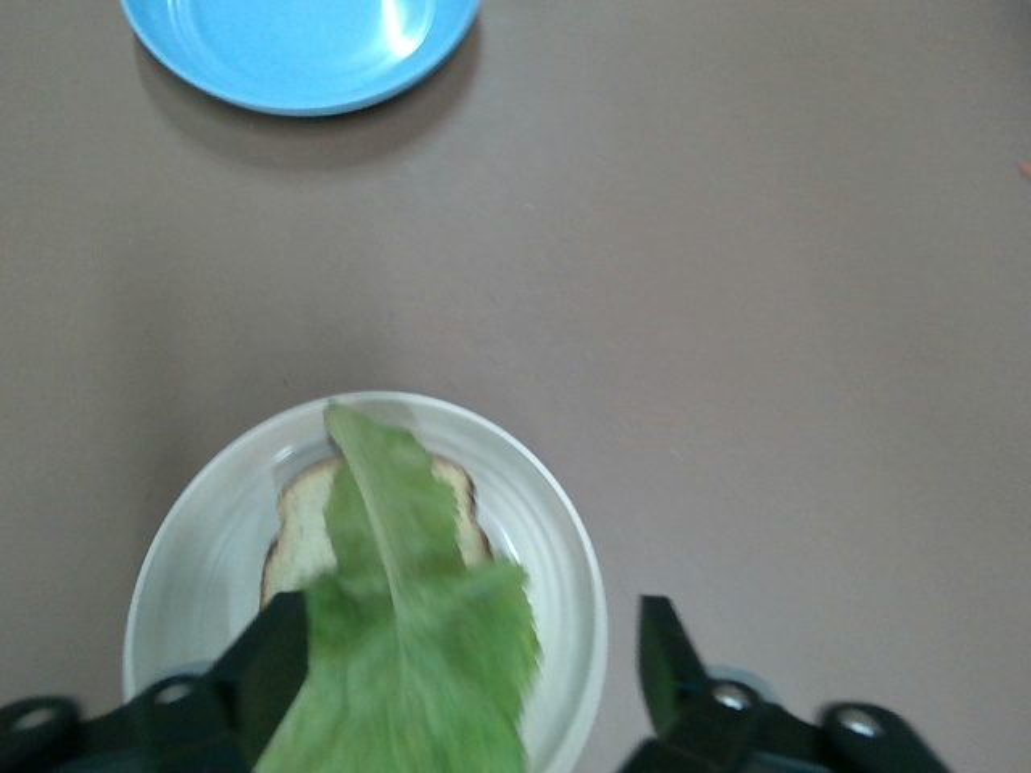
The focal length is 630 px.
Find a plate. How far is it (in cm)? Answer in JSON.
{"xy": [287, 57], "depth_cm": 35.9}
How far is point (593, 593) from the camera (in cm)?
27.7
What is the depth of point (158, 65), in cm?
35.0
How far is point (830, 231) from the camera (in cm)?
36.3
